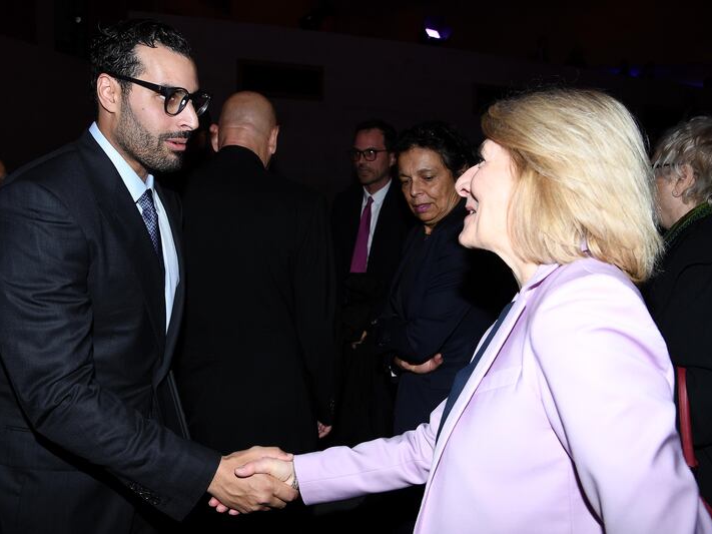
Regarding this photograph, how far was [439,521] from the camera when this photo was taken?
1099 mm

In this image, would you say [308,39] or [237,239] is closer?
[237,239]

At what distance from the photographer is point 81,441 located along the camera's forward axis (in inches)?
55.6

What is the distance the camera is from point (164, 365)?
1.63 m

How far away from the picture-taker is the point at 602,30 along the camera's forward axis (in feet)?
34.1

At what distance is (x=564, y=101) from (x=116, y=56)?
4.02 feet

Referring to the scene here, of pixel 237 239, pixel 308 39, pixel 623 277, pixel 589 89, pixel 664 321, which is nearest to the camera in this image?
pixel 623 277

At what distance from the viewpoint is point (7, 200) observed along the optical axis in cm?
133

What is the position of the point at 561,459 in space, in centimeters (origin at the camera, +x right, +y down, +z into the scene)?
(36, 34, 102)

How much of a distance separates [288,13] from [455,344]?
27.1ft

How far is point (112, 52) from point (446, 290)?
145 cm

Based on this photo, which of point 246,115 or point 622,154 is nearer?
point 622,154

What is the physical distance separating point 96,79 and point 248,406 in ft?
4.33

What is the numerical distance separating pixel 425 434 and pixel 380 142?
318 centimetres

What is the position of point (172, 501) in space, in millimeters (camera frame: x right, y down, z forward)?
(-489, 625, 1529)

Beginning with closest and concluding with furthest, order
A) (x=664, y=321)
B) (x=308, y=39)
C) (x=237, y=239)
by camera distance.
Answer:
(x=664, y=321)
(x=237, y=239)
(x=308, y=39)

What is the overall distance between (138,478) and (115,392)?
23 centimetres

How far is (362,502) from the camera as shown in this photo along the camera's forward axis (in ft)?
10.6

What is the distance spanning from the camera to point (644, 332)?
0.93 metres

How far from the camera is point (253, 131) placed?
2.47 meters

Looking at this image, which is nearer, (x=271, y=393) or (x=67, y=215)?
(x=67, y=215)

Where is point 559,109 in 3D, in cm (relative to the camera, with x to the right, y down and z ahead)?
(41, -32, 116)

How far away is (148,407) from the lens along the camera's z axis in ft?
5.32
